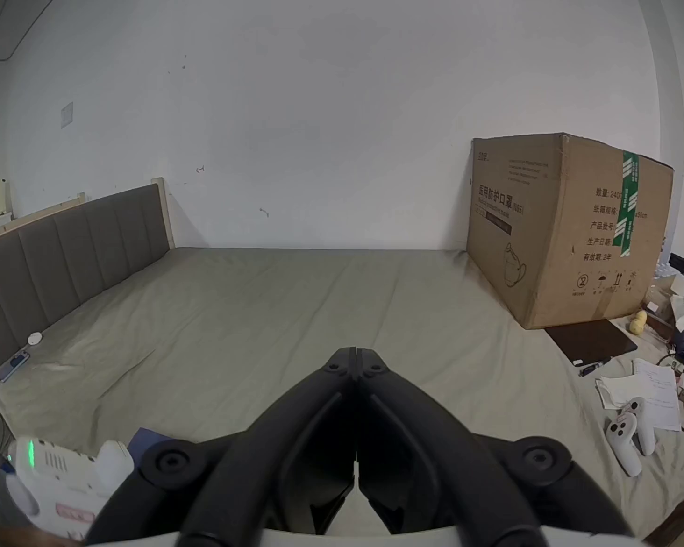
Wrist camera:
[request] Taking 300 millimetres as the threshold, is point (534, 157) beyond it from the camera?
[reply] yep
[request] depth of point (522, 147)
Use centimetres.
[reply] 57
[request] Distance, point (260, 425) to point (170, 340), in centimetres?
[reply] 69
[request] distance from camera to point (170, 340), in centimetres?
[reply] 59
